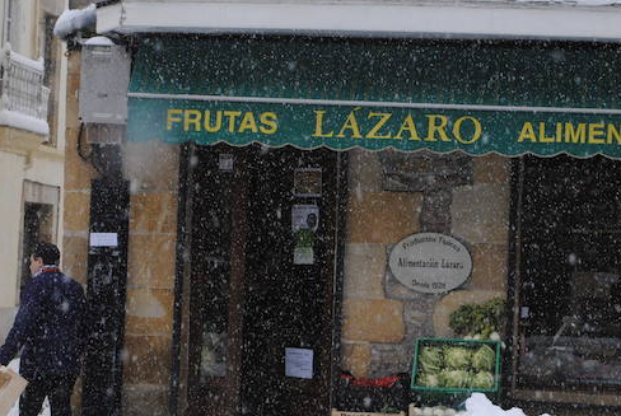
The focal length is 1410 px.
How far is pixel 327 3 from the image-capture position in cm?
1097

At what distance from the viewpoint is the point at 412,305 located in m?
11.6

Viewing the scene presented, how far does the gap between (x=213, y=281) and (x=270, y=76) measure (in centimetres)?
225

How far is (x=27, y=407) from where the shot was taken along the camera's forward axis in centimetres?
1075

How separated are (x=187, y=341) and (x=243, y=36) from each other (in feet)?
8.86

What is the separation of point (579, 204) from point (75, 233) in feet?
14.0

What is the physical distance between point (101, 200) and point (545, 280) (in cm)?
372

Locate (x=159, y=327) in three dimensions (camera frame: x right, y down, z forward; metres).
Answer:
(-1.26, 1.00, 11.86)

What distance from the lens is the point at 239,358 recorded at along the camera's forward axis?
1232 centimetres

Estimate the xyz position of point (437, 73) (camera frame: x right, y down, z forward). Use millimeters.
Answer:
(983, -1047, 10947)

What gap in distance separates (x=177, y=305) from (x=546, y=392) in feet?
10.3

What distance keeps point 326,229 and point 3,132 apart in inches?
464

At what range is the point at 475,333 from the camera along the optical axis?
11.4 meters

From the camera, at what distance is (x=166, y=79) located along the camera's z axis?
437 inches

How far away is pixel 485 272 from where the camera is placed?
11.5 metres

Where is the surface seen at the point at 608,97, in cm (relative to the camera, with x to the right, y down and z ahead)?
(227, -84, 1069)

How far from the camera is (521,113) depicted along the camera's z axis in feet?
35.1

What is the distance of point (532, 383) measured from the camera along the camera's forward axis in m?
11.5
